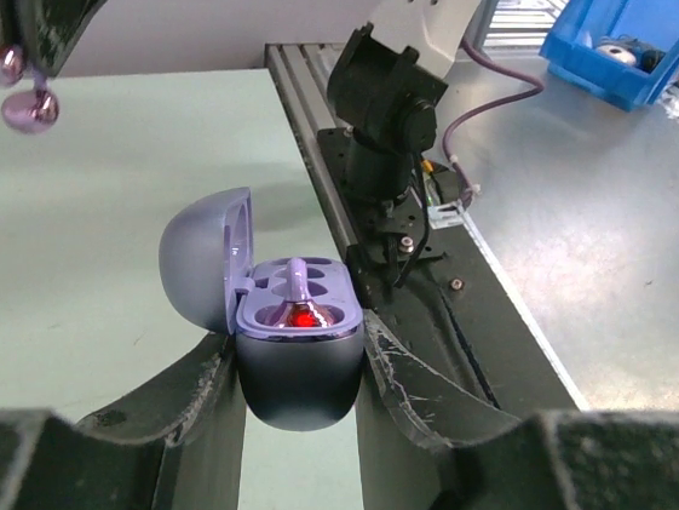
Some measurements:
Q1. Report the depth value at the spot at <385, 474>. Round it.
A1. 9 cm.

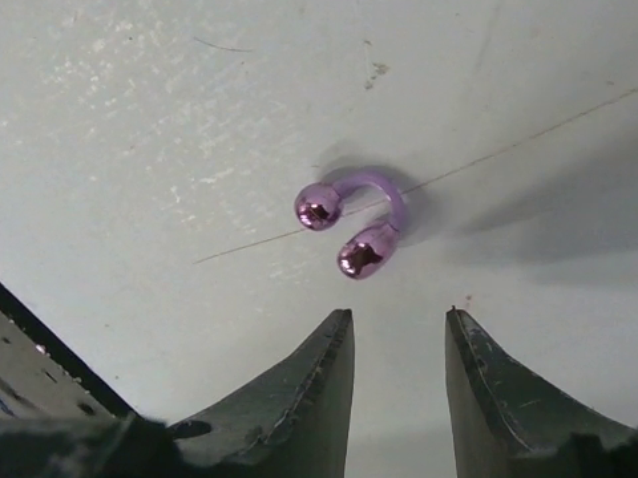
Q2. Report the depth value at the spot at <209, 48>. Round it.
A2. 15 cm.

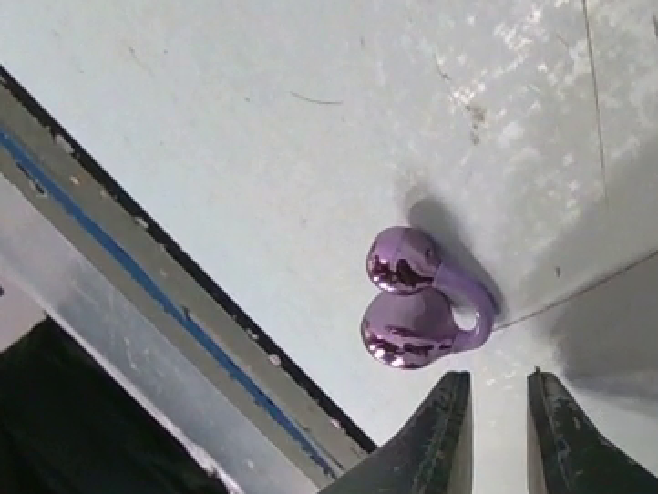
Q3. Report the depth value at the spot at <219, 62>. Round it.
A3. 16 cm.

